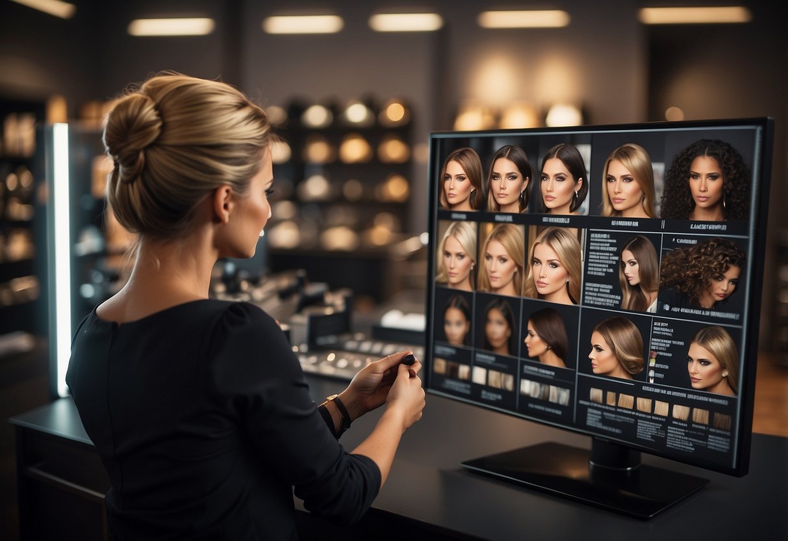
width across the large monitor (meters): 0.6
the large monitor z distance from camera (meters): 1.5
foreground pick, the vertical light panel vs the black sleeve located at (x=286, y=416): black sleeve
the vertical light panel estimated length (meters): 0.5
